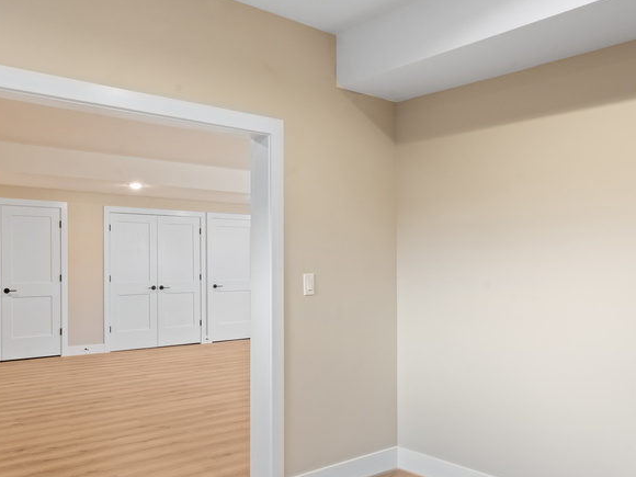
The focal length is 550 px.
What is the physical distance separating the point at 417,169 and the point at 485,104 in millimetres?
537

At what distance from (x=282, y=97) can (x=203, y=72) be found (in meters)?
0.51

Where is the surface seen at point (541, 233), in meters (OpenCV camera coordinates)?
(1.14, -0.02, 3.11)

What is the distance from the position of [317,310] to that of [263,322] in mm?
368

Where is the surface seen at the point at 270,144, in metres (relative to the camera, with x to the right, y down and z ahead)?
(-0.27, -0.50, 2.99)

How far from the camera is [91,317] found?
24.5 feet

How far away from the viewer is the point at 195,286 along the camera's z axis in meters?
8.64

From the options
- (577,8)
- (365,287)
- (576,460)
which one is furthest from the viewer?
(365,287)

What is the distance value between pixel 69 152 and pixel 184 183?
1.53 meters

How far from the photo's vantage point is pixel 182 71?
104 inches

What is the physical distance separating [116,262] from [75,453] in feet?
14.9

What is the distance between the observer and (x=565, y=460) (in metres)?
2.94

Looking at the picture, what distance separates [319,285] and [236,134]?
978mm

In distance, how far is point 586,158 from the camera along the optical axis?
2973 millimetres

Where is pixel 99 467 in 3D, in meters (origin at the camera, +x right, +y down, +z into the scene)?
(-1.42, 1.49, 3.32)

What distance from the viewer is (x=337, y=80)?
11.1ft

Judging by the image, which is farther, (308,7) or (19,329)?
(19,329)

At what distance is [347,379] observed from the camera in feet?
10.9

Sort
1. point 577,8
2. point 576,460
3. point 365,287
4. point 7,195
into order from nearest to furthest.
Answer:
point 577,8, point 576,460, point 365,287, point 7,195

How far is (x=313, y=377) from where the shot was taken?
10.3 feet

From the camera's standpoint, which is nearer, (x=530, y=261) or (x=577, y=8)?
(x=577, y=8)

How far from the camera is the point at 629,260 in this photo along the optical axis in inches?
111
